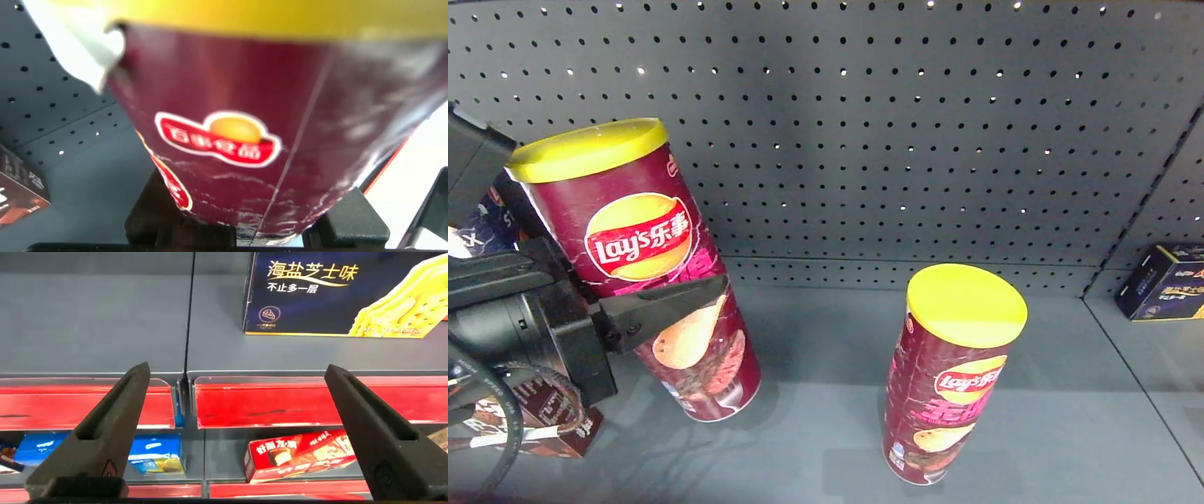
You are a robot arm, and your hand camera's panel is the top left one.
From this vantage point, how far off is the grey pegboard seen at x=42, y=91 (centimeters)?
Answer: 22.9
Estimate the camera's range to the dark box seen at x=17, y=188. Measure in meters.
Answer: 0.228
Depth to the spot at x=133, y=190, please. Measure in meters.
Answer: 0.289
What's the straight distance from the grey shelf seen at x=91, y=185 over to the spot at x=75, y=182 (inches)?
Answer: 0.8
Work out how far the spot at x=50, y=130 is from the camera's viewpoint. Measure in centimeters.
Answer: 26.4
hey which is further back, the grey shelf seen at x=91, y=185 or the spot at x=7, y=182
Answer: grey shelf seen at x=91, y=185
